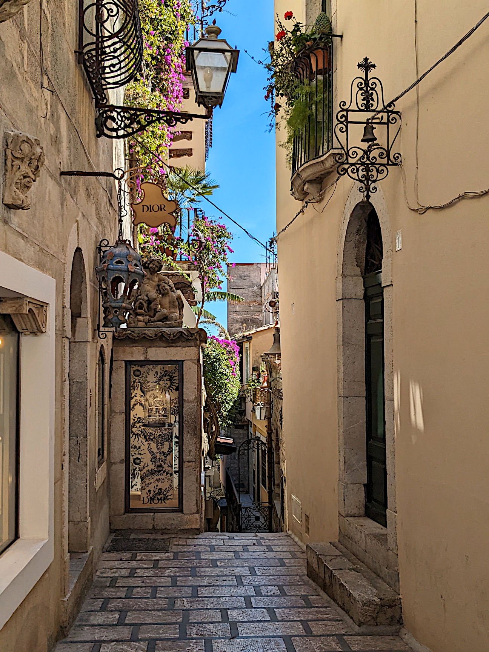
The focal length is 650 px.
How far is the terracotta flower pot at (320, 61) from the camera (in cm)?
777.7
